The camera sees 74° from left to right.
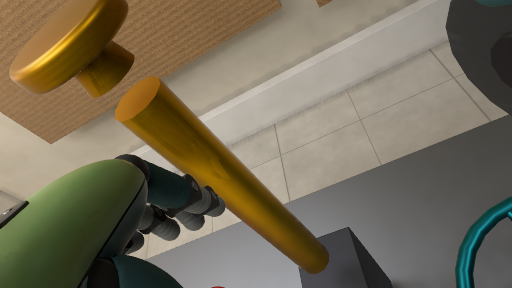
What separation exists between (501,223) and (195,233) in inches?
67.14

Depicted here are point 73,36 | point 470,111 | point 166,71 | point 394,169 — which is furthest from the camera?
point 166,71

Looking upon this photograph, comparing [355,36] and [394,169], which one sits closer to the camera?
[394,169]

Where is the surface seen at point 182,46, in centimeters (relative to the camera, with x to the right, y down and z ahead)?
(-36.8, -48.8, 171.5)

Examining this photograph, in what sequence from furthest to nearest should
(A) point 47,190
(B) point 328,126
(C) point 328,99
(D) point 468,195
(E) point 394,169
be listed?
(C) point 328,99
(B) point 328,126
(E) point 394,169
(D) point 468,195
(A) point 47,190

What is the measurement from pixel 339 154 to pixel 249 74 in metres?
0.729

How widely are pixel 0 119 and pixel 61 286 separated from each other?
2598 mm

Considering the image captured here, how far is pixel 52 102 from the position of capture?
1879mm

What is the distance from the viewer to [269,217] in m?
0.292

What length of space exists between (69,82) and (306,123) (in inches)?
52.62

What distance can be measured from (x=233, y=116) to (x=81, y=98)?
2.840ft

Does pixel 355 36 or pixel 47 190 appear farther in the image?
pixel 355 36

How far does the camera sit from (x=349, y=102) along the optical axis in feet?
6.622

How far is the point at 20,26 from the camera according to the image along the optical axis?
1.564 m

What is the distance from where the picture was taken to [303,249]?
34.0 centimetres

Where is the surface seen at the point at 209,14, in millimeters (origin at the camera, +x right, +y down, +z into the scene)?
(-219, -609, 1611)

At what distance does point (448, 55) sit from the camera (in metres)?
1.852

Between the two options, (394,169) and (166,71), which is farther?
(166,71)

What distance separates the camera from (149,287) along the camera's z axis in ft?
0.300

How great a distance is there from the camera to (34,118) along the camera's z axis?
1944 millimetres

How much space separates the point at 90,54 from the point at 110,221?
0.290 feet

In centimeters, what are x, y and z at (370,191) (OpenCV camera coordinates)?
(23.9, 9.9, 71.4)

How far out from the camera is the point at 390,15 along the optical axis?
1.903m
